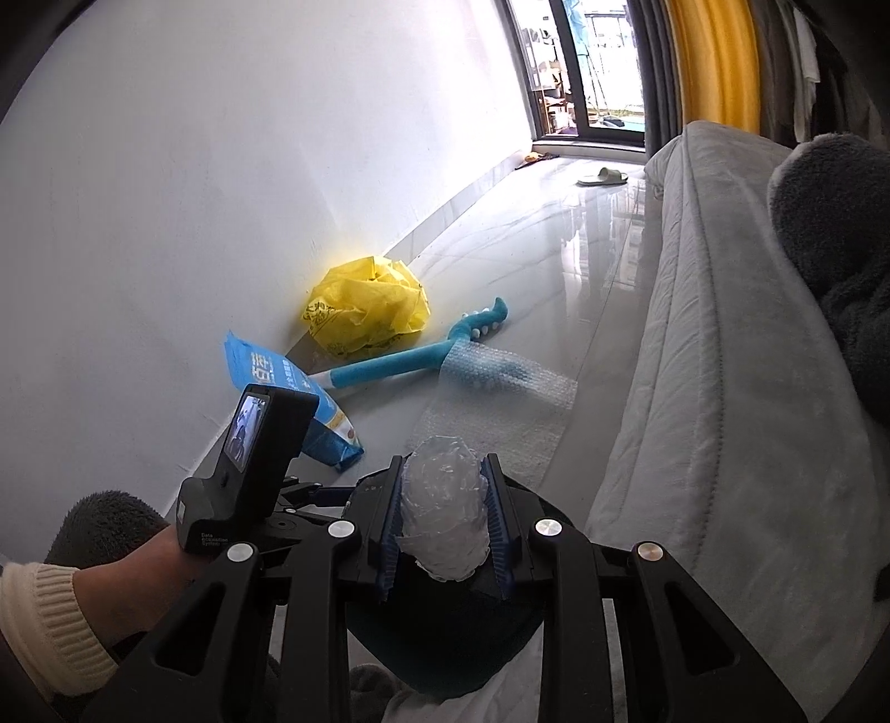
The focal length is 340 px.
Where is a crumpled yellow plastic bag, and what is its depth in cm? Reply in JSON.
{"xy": [366, 311], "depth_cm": 84.3}
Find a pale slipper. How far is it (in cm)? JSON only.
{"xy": [603, 177], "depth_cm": 127.2}
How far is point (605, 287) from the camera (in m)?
0.850
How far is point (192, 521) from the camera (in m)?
0.126
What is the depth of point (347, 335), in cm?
84.4
